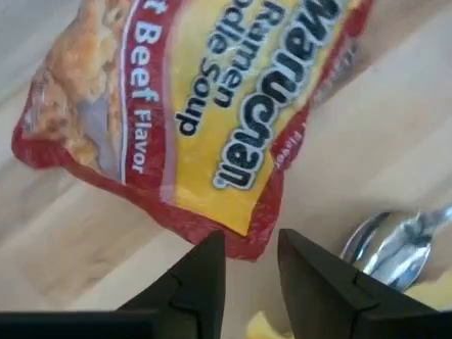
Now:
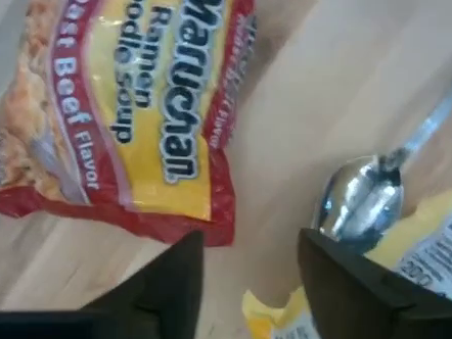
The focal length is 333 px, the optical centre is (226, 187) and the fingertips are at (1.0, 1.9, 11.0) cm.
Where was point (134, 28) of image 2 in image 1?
[238, 17]
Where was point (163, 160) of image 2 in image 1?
[219, 164]
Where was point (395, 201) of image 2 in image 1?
[420, 263]
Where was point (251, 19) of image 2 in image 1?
[352, 42]
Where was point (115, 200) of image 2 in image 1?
[155, 189]
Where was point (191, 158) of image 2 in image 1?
[251, 172]
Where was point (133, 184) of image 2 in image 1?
[178, 177]
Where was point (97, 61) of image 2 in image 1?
[186, 40]
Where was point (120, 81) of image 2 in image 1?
[204, 70]
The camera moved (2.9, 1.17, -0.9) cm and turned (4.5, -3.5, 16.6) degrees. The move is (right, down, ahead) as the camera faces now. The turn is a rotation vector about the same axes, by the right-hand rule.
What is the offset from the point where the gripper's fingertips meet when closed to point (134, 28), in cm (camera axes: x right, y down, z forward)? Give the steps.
In image 1: (238, 17)
Lens distortion: small
With the camera's turn undone = (238, 17) rotated by (-4.5, 3.5, -16.6) degrees = (214, 49)
Shift in x = 214 - 134 = 80 px
Pixels from centre = 214 - 226 = -12 px
Depth = (focal length * move right - pixels from centre * move ahead) / shift = (333 * 2.9 - (-12) * (-0.9)) / 80 = (965.7 - 10.8) / 80 = 954.9 / 80 = 11.9 cm
Right of the camera = (x - centre x) * depth / focal length = (134 - 226) * 11.9 / 333 = -3.3 cm
Down from the camera = (y - centre y) * depth / focal length = (28 - 187) * 11.9 / 333 = -5.7 cm
From the fingertips = (right, down, depth) - fingertips = (-3.3, -5.7, 11.9) - (1.0, 1.9, 11.0) = (-4.3, -7.6, 0.9) cm
If I closed now, would that point be between the fingertips? no
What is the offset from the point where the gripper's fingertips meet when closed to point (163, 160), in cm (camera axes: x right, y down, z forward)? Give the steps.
In image 1: (219, 164)
Lens distortion: small
With the camera's turn undone = (219, 164) rotated by (-4.5, 3.5, -16.6) degrees = (237, 190)
Shift in x = 237 - 163 = 74 px
Pixels from centre = 237 - 226 = 11 px
Depth = (focal length * move right - pixels from centre * move ahead) / shift = (333 * 2.9 - 11 * (-0.9)) / 74 = (965.7 - (-9.9)) / 74 = 975.6 / 74 = 13.2 cm
Right of the camera = (x - centre x) * depth / focal length = (163 - 226) * 13.2 / 333 = -2.5 cm
Down from the camera = (y - centre y) * depth / focal length = (160 - 187) * 13.2 / 333 = -1.1 cm
From the fingertips = (right, down, depth) - fingertips = (-2.5, -1.1, 13.2) - (1.0, 1.9, 11.0) = (-3.5, -3.0, 2.2) cm
If I closed now, would that point be between the fingertips? no
